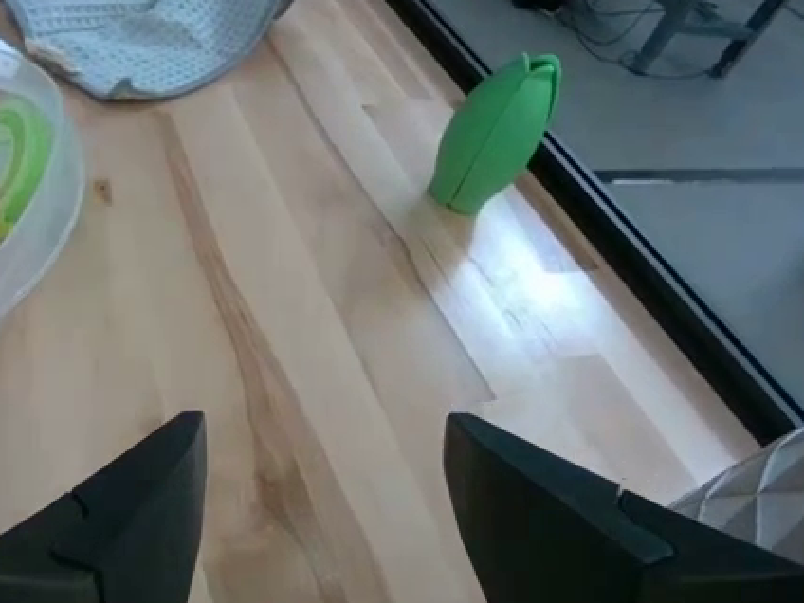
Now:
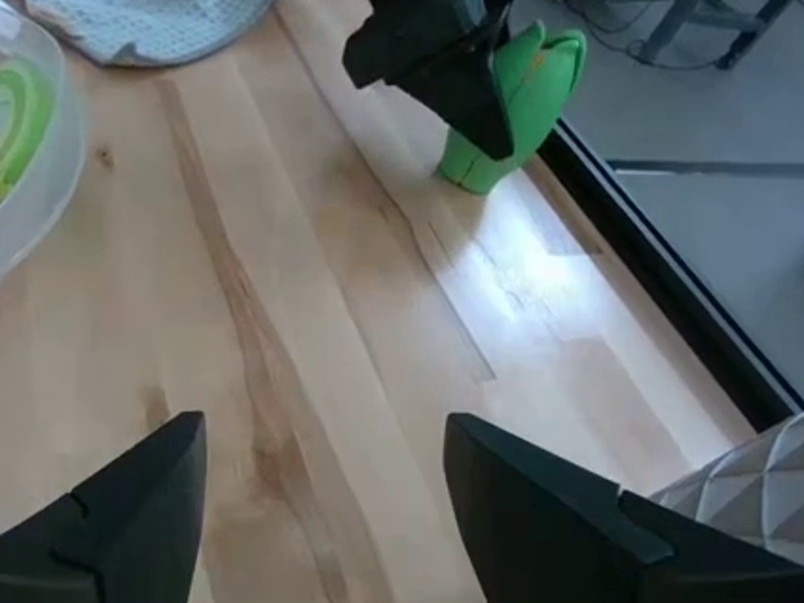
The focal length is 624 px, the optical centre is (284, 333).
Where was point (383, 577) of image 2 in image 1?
[388, 602]
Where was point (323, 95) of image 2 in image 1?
[317, 121]
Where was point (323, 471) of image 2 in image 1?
[325, 497]
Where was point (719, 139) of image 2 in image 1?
[715, 146]
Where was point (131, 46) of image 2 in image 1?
[128, 80]
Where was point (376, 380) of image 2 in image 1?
[376, 403]
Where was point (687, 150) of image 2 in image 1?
[683, 159]
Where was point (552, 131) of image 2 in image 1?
[540, 147]
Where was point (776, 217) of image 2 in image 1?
[775, 222]
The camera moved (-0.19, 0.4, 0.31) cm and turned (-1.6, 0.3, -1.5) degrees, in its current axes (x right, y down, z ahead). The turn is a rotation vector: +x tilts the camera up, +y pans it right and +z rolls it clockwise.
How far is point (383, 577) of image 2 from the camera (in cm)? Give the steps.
Same point in image 1: (388, 602)
Lens distortion: small
Corrected for the turn = (388, 602) rotated by (1.6, -0.3, 1.5) degrees = (377, 584)
Disparity in y = 584 - 577 = 7 px, too small to triangulate
Depth by eye ≈ 21.3 cm
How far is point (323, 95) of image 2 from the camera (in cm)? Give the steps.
Same point in image 1: (317, 121)
Lens distortion: small
Corrected for the turn = (317, 121) rotated by (1.6, -0.3, 1.5) degrees = (320, 102)
Disparity in y = 102 - 95 = 7 px, too small to triangulate
Depth by eye ≈ 39.2 cm
